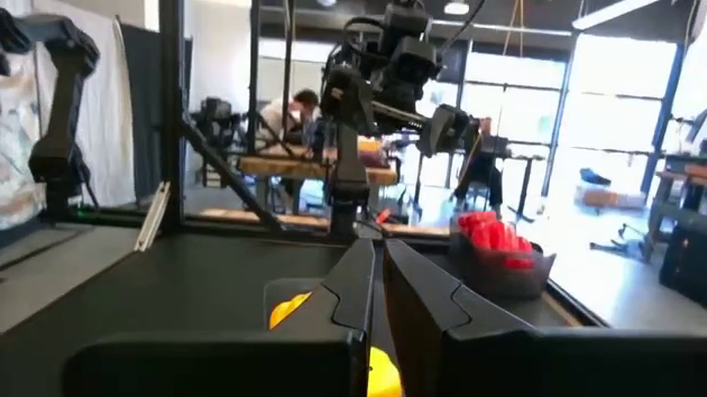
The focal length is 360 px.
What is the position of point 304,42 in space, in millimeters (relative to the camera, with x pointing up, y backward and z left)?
(1717, -3990, 536)

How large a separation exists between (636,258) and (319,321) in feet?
14.744

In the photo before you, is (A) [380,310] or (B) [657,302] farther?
(B) [657,302]

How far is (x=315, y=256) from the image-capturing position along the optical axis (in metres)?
0.724

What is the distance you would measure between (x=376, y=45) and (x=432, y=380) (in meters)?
0.519

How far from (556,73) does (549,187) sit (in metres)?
1.317

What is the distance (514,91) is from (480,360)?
4728mm

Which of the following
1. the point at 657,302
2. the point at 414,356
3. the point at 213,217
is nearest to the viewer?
the point at 414,356

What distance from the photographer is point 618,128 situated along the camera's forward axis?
414.6 cm

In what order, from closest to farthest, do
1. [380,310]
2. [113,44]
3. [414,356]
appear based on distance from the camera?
[414,356] < [380,310] < [113,44]

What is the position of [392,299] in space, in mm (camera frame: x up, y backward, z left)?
(-26, -92, -10)

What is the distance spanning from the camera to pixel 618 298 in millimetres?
2656

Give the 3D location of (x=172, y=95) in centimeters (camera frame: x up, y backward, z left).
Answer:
(21.3, -75.0, 37.6)

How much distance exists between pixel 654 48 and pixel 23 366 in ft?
17.718

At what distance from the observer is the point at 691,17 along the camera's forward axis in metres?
3.819

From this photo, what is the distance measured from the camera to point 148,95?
11.146ft

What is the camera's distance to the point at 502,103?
4.243 metres

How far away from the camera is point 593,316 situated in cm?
54.4

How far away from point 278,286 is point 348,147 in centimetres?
39.9

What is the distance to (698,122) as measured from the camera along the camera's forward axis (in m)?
3.569

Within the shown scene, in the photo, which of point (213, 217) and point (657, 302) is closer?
point (213, 217)

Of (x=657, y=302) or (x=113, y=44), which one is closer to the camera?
(x=657, y=302)

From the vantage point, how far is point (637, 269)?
327.3 centimetres
